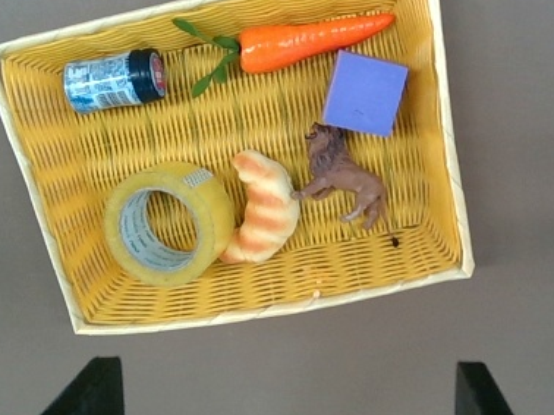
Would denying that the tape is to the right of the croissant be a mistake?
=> No.
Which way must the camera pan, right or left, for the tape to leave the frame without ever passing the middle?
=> Right.
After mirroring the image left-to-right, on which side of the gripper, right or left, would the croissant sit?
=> Right.
